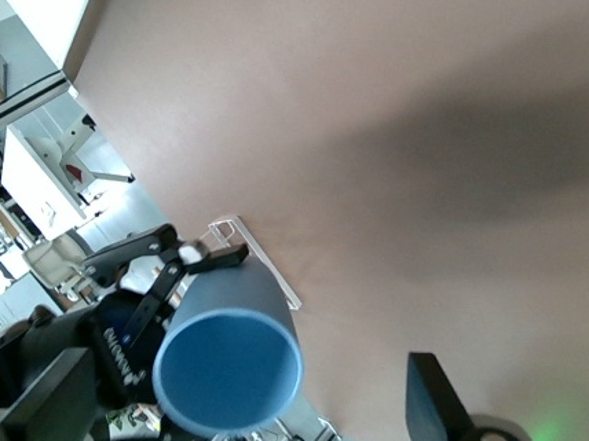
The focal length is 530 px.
To get the tool pointing straight at the light-blue cup, which way do I go and by how much? (in cm)
Answer: left by 2.8, down by 8.6
how far in front of the tool tip is the light-blue cup, along the approach
(in cm)
Answer: 16.6
